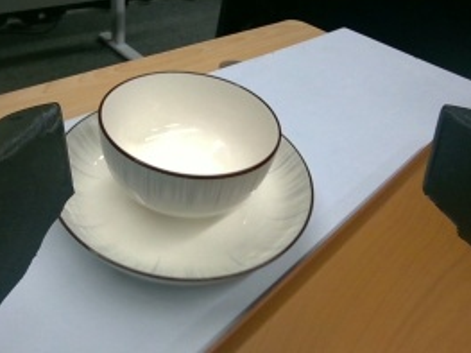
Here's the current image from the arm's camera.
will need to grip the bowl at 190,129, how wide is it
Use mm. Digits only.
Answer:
112
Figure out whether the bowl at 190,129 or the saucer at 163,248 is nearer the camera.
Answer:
saucer
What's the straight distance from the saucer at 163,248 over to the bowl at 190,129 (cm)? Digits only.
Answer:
10.6
